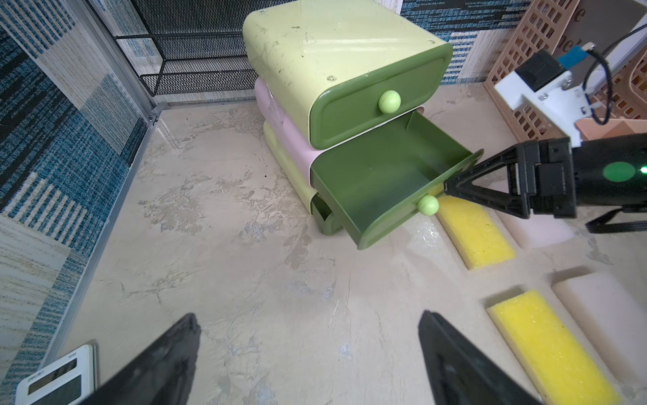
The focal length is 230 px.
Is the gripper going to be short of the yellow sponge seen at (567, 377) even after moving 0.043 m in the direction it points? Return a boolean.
True
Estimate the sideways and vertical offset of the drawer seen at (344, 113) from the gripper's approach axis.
Right: 3.3 cm and up: 5.4 cm.
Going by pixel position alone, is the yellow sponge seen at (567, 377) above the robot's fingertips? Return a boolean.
False.
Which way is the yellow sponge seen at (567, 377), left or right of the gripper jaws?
Right.
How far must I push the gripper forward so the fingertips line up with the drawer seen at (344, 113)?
18.4 cm.
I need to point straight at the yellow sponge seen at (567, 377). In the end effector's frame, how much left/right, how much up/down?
Right: 29.6 cm and down: 20.6 cm.
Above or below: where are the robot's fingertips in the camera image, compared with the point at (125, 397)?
Above.
